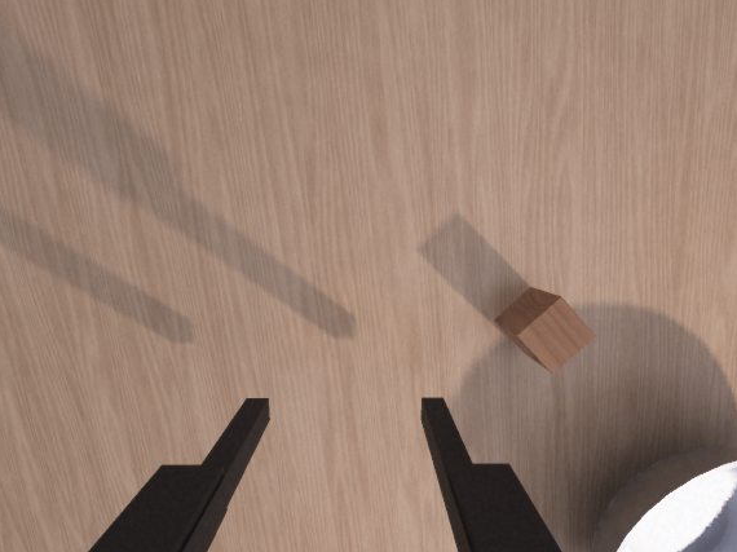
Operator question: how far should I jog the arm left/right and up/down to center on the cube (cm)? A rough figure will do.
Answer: You'd go 10 centimeters to the right and 4 centimeters up.
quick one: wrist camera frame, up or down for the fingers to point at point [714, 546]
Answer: That's a move down.
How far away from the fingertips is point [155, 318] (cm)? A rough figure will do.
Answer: The fingertips are 11 centimeters from point [155, 318].
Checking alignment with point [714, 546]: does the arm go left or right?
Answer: Right, I think.
